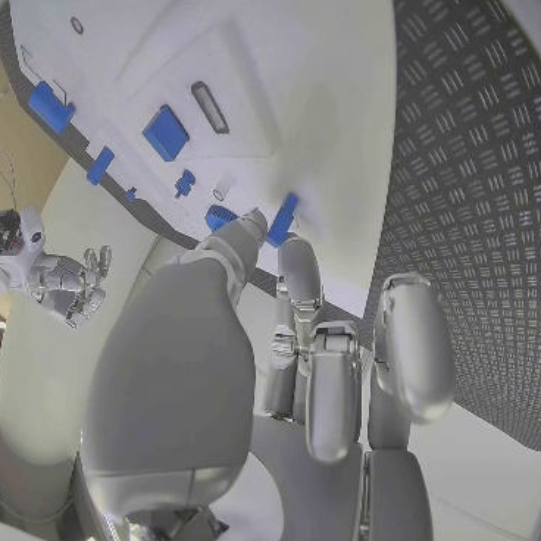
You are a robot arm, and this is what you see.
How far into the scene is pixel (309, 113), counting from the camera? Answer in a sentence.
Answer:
It's roughly 7.2 centimeters from the lens.
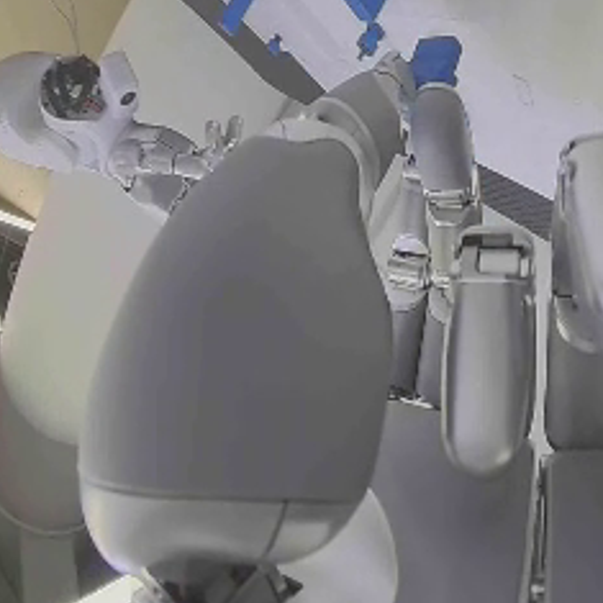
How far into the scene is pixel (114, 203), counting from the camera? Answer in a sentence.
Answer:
It's roughly 128.0 centimeters from the lens.
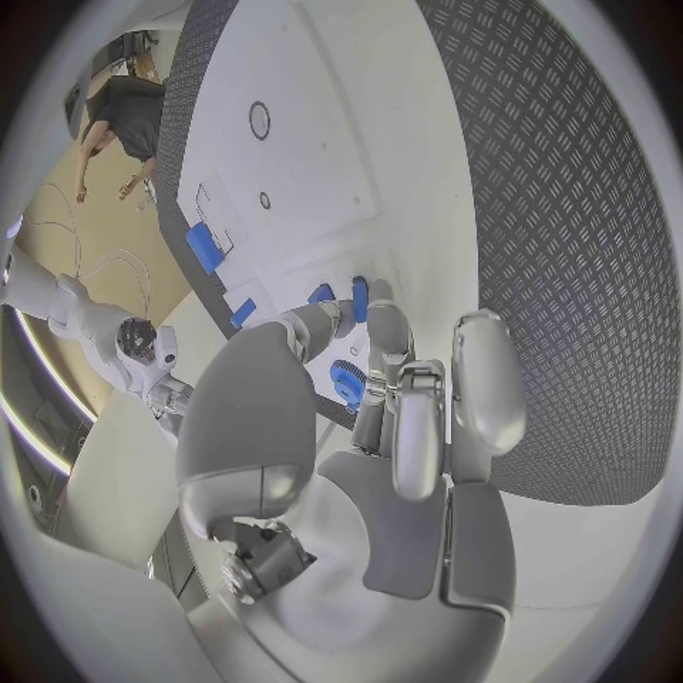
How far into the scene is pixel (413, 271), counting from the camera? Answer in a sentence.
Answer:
It's roughly 11.1 centimeters from the lens.
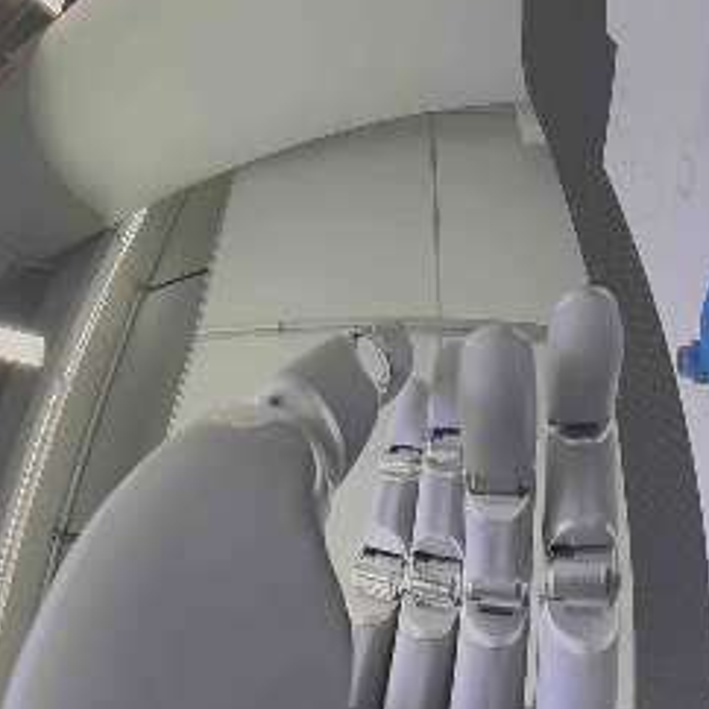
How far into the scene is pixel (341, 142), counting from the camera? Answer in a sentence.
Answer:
It's roughly 179.3 centimeters from the lens.
